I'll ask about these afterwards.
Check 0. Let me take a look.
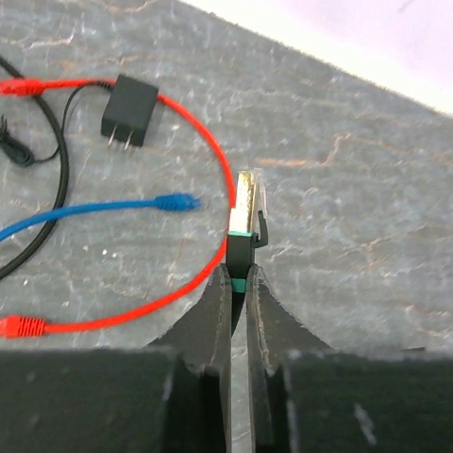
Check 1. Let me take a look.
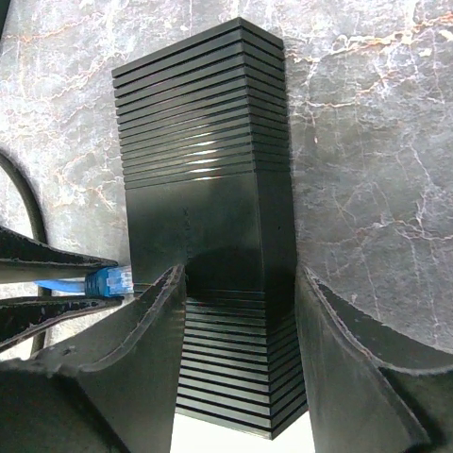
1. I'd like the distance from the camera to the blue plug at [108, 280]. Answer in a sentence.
Relative to the camera, the blue plug at [108, 280] sits at a depth of 194 mm.
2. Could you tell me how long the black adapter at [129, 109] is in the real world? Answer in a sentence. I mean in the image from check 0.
The estimated length of the black adapter at [129, 109] is 54 mm.
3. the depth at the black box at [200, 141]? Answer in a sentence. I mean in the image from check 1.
The z-distance from the camera to the black box at [200, 141] is 145 mm.
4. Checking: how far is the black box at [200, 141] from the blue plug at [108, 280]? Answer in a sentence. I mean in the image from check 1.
The real-world distance between the black box at [200, 141] and the blue plug at [108, 280] is approximately 89 mm.
